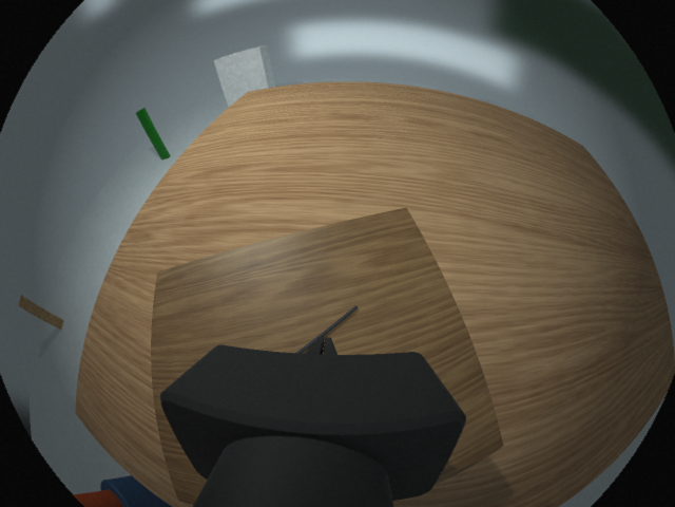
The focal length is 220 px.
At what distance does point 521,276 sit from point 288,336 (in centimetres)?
28.9

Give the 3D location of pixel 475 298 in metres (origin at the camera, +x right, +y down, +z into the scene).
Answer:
(0.152, 0.049, 0.210)

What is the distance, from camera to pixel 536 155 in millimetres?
372

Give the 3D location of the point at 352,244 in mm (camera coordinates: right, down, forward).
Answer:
(17, -10, 254)

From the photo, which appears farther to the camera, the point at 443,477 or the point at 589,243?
the point at 589,243

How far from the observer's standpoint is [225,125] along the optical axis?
47.9 centimetres

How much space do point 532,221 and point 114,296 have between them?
2.274 feet

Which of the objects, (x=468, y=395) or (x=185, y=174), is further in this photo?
(x=185, y=174)

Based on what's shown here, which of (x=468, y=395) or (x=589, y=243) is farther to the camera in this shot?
(x=589, y=243)

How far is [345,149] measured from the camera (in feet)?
1.177

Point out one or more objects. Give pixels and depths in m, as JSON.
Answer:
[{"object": "hex key", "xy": [326, 331], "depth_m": 0.201}]

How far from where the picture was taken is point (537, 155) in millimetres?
372

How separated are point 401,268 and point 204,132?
0.611 meters

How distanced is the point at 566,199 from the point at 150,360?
784 mm

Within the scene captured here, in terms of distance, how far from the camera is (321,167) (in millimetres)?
334

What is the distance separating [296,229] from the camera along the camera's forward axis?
0.886 ft

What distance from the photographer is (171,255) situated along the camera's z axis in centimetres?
26.3

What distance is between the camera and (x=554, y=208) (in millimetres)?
276
